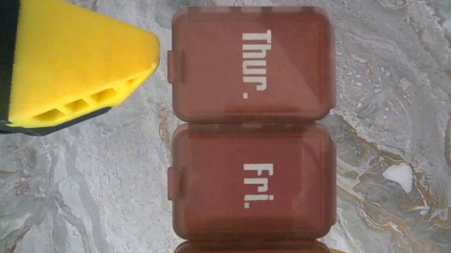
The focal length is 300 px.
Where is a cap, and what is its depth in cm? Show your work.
Position in the image: (245, 64)
Opposite edges: (168, 64), (334, 64)
Apparent size = 334 - 168 = 166 px
Actual size ≈ 4.0 cm
Distance from the camera = focal length × actual size / apparent size = 300 × 4.0 / 166 = 7.2 cm
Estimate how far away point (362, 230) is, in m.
0.216
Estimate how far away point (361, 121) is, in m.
0.242
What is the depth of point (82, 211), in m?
0.291
